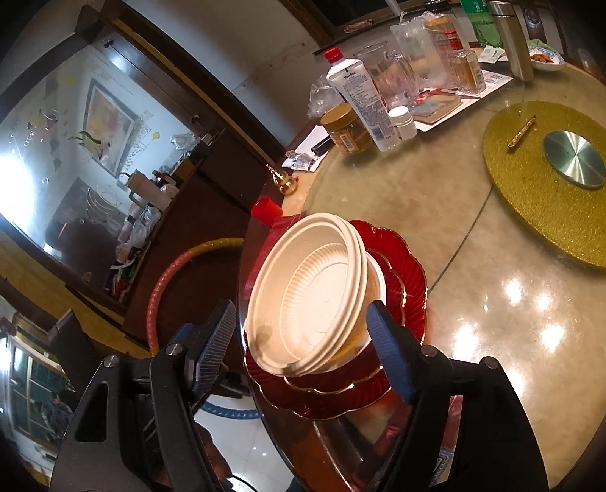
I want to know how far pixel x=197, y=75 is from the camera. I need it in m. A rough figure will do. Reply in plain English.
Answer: In this image, the depth of pixel x=197, y=75 is roughly 1.15m.
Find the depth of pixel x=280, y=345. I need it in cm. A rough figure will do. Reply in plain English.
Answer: Pixel x=280, y=345 lies at roughly 20cm from the camera.
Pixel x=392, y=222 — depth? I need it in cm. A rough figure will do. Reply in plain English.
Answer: Along the camera's viewing axis, pixel x=392, y=222 is 30cm out.
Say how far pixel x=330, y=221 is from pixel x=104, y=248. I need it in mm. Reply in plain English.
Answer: Pixel x=330, y=221 and pixel x=104, y=248 sit about 1126mm from each other.
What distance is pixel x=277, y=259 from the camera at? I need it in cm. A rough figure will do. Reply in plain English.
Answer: The camera sees pixel x=277, y=259 at a depth of 24cm.
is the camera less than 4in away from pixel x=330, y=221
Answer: Nope.
